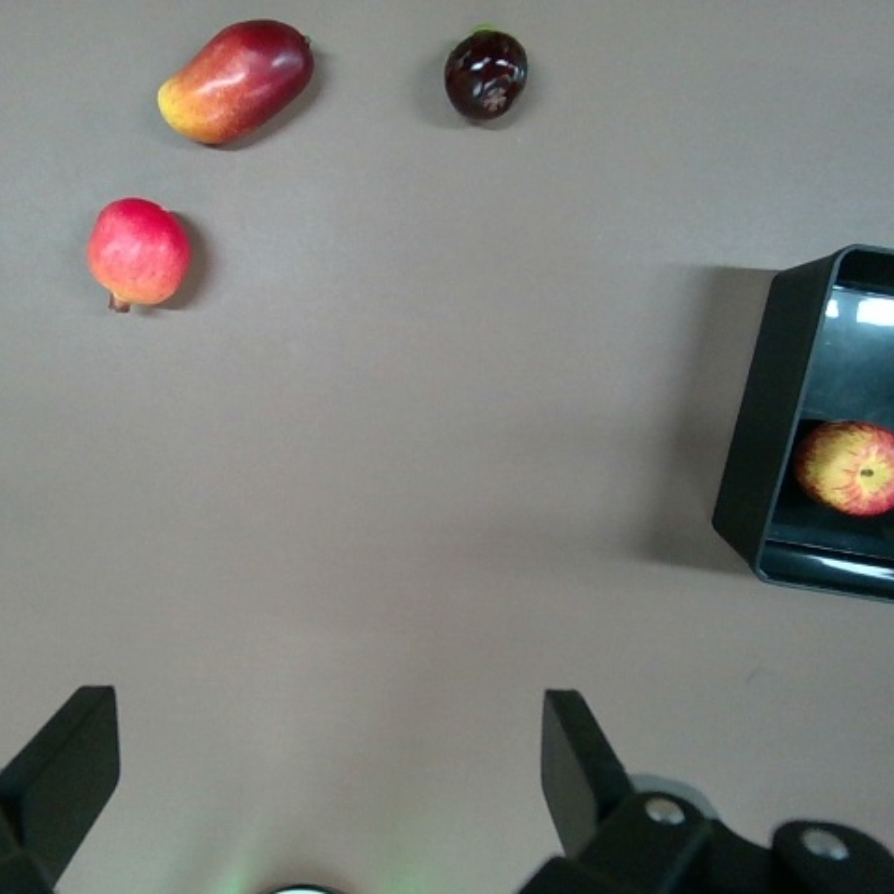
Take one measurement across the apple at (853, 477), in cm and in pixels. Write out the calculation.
Actual size ≈ 7.2 cm
Opposite edges: (853, 421), (853, 514)
Size in pixels = 514 - 421 = 93 px
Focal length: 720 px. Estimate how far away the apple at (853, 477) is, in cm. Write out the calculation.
Depth = focal length × actual size / size in pixels = 720 × 7.2 / 93 = 55.7 cm
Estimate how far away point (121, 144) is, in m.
0.59
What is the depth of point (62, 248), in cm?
60.6
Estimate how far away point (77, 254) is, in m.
0.61
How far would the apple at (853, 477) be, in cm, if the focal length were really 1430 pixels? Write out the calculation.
Depth = focal length × actual size / size in pixels = 1430 × 7.2 / 93 = 110.7 cm
